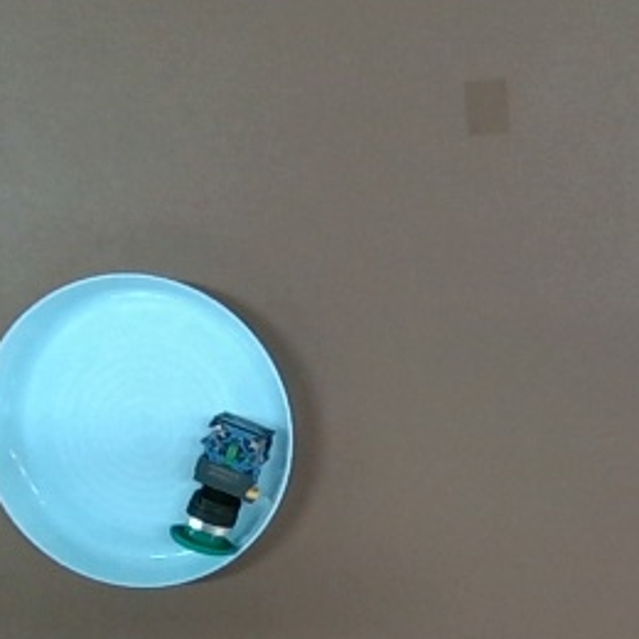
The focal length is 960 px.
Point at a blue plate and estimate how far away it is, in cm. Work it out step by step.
Position in the image: (109, 377)
Opposite edges: (22, 317), (249, 544)
Size in the image = √((249 - 22)² + (544 - 317)²) = 321 px
Physical size ≈ 18.7 cm
Distance = focal length × physical size / size in the image = 960 × 18.7 / 321 = 55.9 cm
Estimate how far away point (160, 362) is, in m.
0.563
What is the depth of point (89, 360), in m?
0.564
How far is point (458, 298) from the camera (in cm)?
55.2
